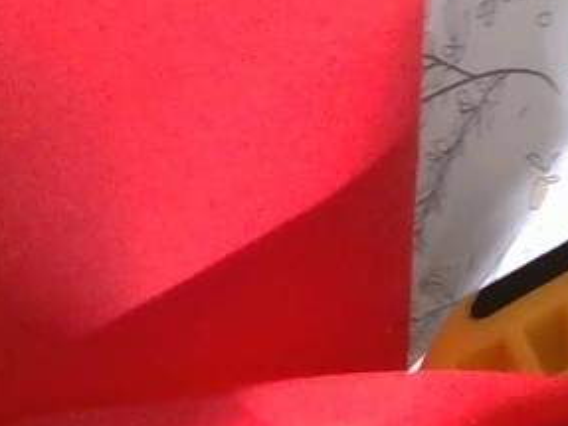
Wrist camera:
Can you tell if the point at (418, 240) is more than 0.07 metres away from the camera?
Yep.
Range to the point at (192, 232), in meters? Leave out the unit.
0.104
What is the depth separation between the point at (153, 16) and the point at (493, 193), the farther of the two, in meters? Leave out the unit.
0.086
